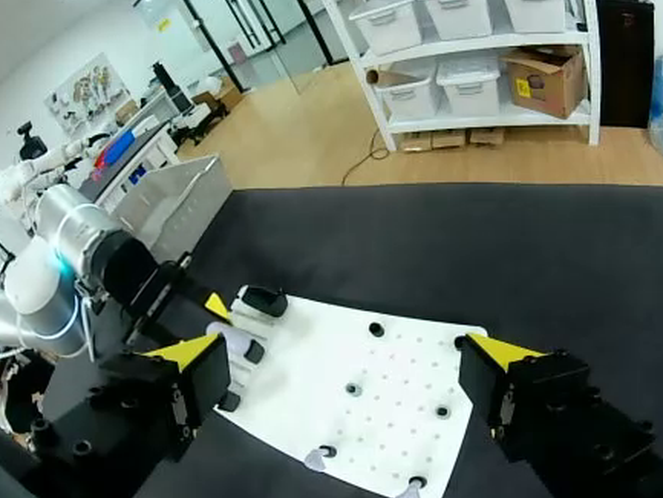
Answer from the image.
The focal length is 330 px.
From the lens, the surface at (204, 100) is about 143 inches away.
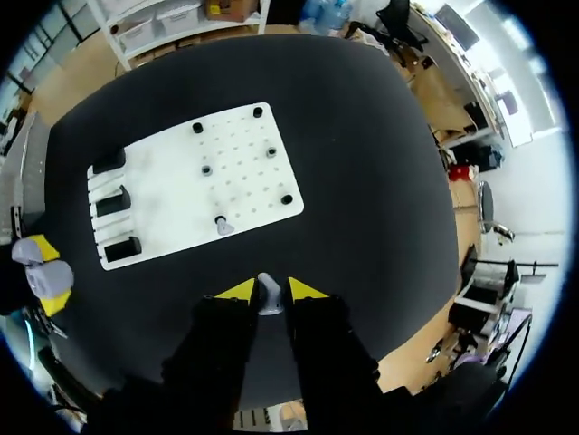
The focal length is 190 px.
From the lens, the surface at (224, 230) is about 7 inches away.
